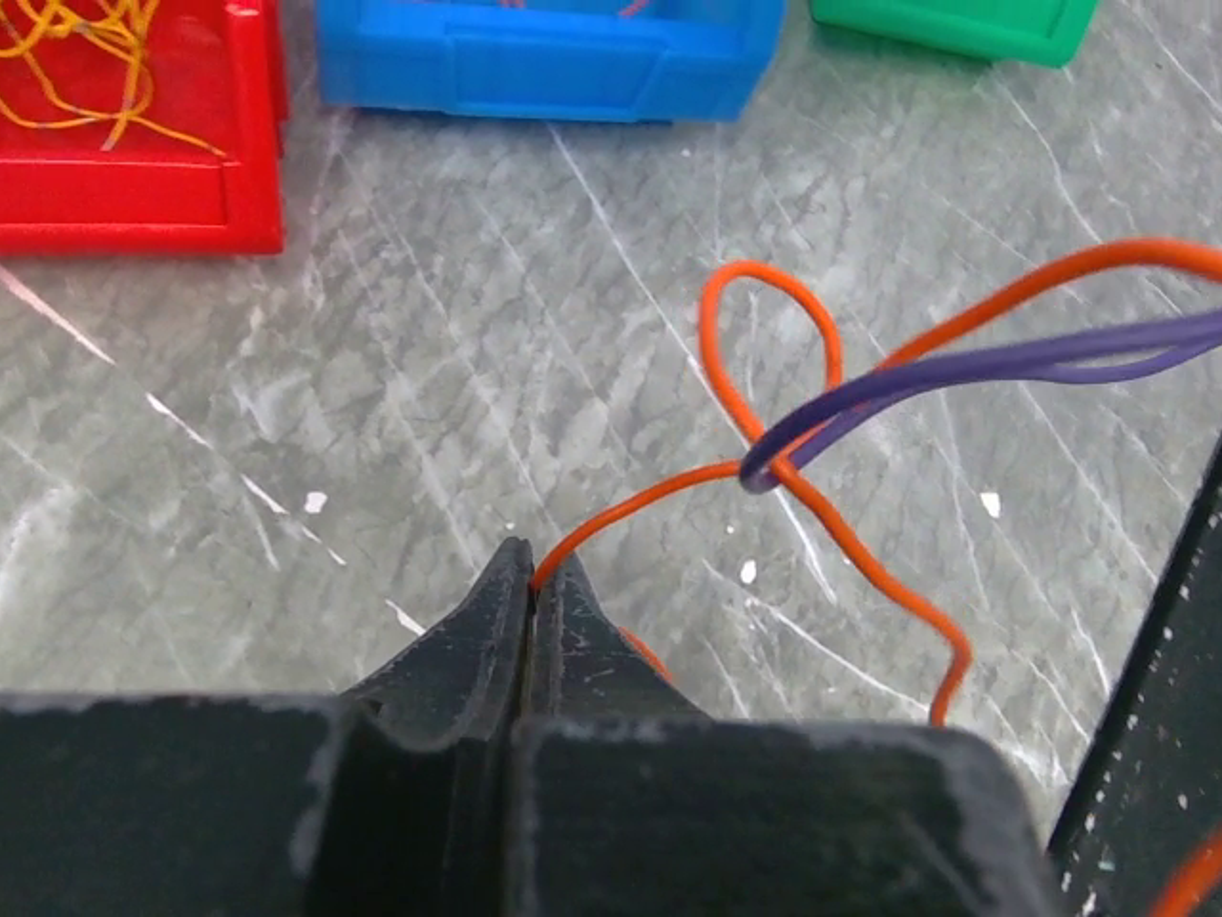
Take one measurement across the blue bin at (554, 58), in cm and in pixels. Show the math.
Physical span ≈ 14.9 cm
Opposite edges: (319, 61), (768, 61)
Span in pixels = 768 − 319 = 449 px
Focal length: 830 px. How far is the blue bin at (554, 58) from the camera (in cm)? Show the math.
Depth = focal length × physical span / span in pixels = 830 × 14.9 / 449 = 27.5 cm
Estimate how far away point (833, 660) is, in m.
0.28
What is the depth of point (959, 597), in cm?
29.5
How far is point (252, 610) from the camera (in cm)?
23.9
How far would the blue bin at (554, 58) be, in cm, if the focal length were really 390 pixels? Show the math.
Depth = focal length × physical span / span in pixels = 390 × 14.9 / 449 = 12.9 cm
